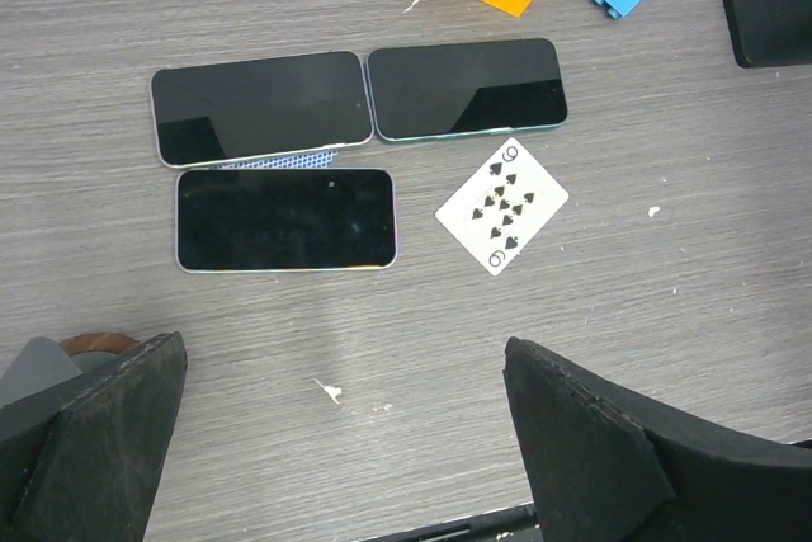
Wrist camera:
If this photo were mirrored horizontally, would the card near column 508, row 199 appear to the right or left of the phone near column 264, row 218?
left
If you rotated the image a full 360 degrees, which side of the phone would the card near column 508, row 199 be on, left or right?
right
